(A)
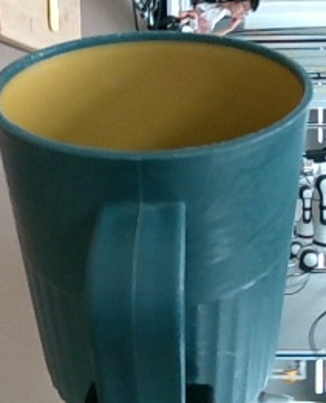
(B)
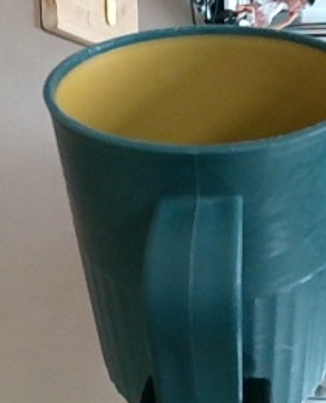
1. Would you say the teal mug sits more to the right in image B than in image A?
Yes
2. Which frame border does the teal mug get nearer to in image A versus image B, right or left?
Left
